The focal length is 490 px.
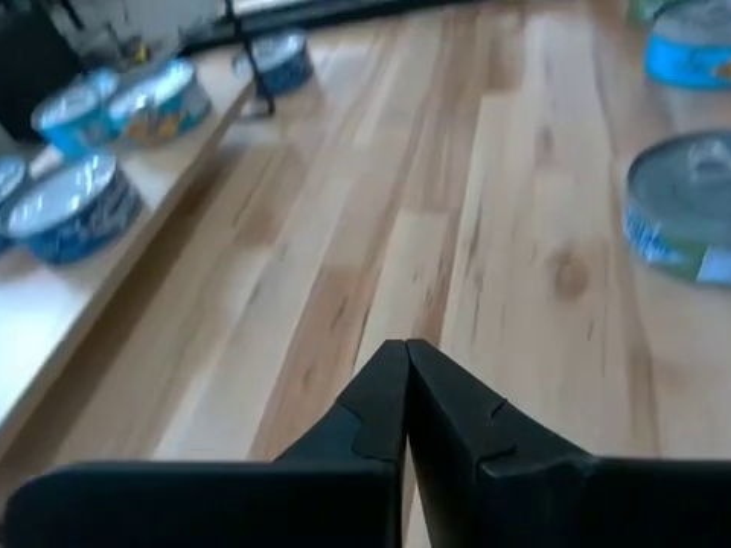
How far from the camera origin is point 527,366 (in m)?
0.24

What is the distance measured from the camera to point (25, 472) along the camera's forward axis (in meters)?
0.28

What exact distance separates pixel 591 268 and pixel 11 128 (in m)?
3.63

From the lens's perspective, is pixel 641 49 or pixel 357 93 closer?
pixel 641 49

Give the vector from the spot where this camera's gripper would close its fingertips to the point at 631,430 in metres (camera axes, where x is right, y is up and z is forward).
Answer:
(0.102, -0.046, 0.097)

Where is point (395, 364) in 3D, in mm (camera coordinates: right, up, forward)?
(5, -16, 90)

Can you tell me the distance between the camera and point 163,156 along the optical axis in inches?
15.62

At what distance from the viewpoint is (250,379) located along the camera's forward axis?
278mm

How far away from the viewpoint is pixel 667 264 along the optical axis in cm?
24.3

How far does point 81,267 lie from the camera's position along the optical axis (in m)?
0.32

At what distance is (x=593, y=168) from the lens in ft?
1.04

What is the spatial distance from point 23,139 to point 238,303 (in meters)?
3.49

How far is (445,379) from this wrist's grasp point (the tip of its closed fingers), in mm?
27

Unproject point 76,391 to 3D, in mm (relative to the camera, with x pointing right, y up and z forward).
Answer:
(-183, -75, 309)

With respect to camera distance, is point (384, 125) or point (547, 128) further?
point (384, 125)

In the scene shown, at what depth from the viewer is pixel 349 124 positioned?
44.0 centimetres

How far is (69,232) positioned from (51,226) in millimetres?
11

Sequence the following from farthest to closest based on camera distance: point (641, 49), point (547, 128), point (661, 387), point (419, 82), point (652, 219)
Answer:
1. point (419, 82)
2. point (641, 49)
3. point (547, 128)
4. point (652, 219)
5. point (661, 387)

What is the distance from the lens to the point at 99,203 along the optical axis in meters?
0.31

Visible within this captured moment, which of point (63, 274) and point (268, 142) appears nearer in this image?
point (63, 274)

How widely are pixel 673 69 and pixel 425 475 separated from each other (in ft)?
1.22

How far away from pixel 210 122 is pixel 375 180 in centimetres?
15.6

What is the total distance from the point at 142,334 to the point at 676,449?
306 millimetres

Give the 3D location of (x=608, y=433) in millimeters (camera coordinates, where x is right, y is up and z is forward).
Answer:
(103, -68, 208)

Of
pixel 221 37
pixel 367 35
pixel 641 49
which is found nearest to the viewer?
pixel 641 49

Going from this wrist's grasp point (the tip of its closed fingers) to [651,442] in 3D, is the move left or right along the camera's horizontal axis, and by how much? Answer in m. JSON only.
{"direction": "right", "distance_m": 0.107}

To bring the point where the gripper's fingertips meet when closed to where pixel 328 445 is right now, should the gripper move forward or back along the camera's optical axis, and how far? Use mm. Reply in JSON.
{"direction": "back", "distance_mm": 49}
